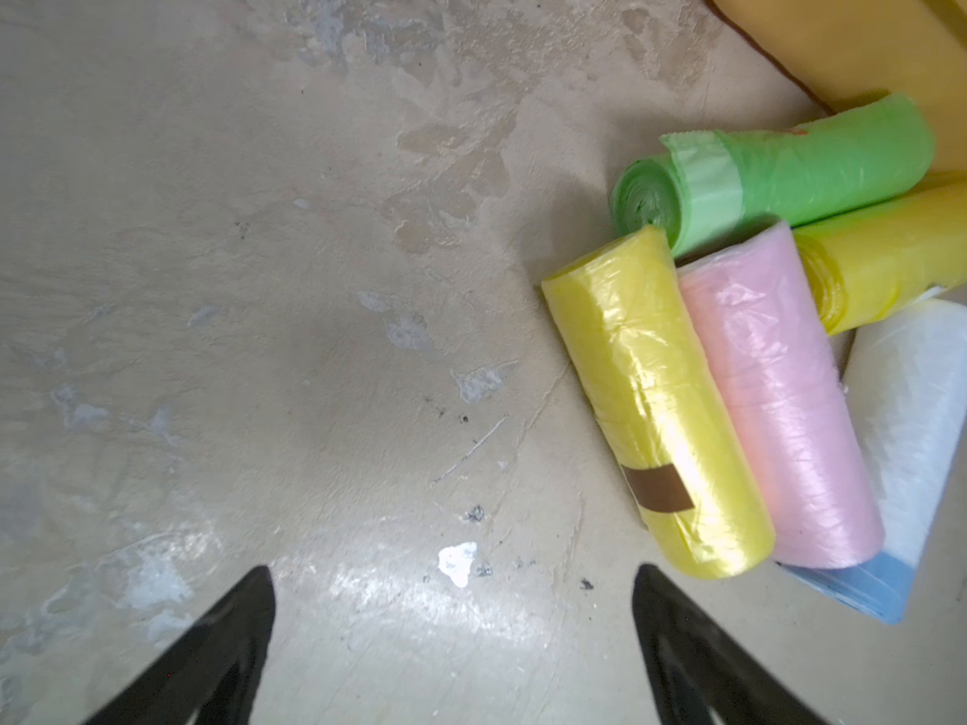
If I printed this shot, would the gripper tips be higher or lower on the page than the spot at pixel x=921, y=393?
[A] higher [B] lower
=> B
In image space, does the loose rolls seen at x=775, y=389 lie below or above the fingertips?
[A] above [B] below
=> A
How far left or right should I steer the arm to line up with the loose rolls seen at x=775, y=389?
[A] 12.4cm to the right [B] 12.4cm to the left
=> A
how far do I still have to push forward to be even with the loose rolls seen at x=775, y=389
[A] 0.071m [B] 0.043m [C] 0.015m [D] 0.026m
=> A
